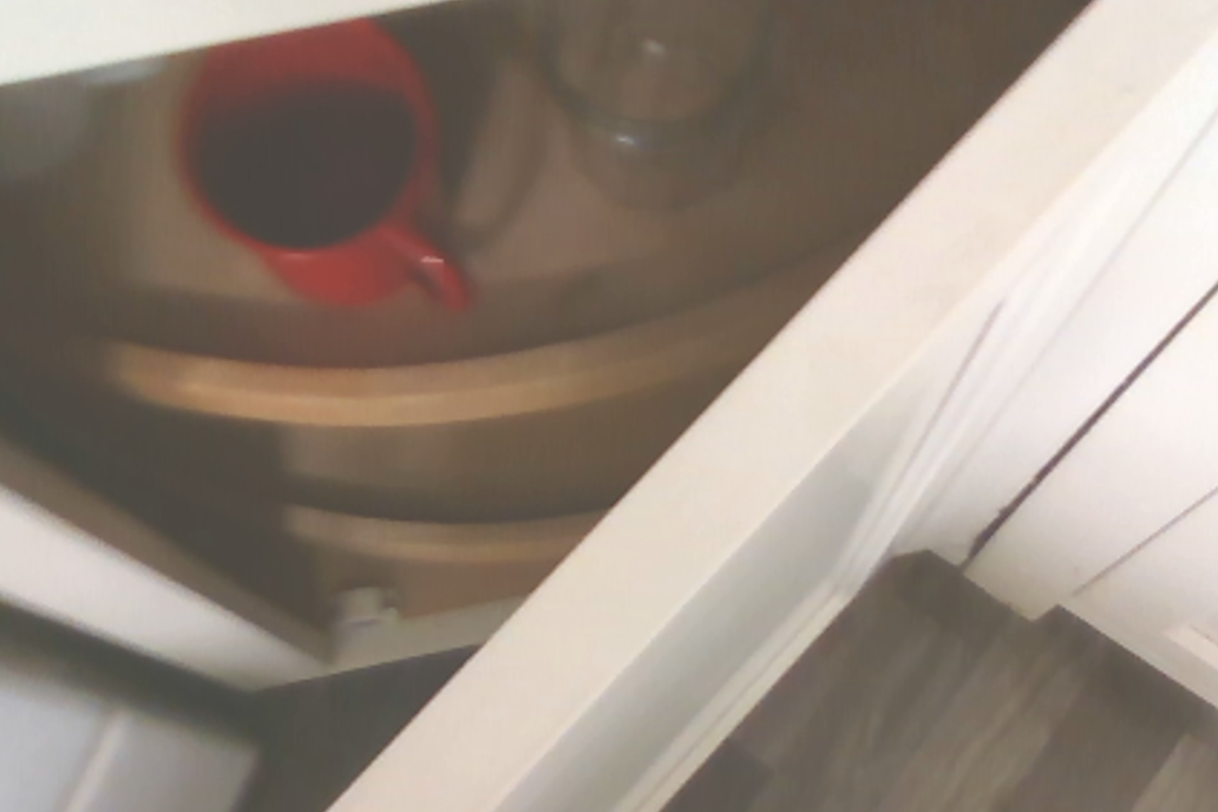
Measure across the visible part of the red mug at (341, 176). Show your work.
Real span ≈ 8.6 cm
Edge pixels: (201, 206), (435, 157)
Apparent span = √((435 - 201)² + (206 - 157)²) = 239 px
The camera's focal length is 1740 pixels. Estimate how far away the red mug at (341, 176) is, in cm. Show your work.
Distance = focal length · real span / apparent span = 1740 · 8.6 / 239 = 62.6 cm
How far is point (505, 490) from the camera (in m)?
0.973
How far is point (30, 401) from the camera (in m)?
0.730
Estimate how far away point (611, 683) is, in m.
0.282
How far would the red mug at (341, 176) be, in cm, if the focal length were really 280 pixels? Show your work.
Distance = focal length · real span / apparent span = 280 · 8.6 / 239 = 10.1 cm
